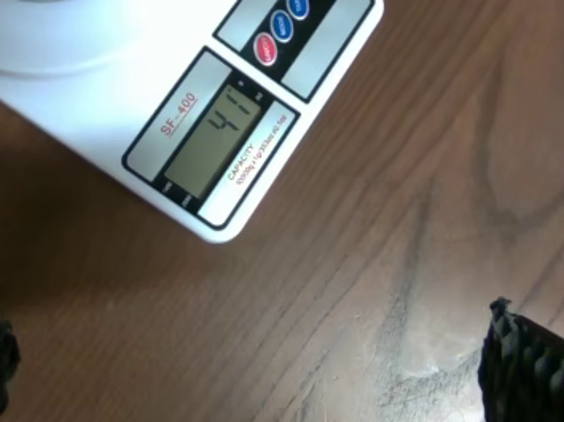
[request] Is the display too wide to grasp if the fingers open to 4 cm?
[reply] No.
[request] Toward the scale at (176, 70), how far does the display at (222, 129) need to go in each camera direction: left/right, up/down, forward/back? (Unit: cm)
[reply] 2.1 cm to the left; 2.7 cm up; 0.1 cm back.
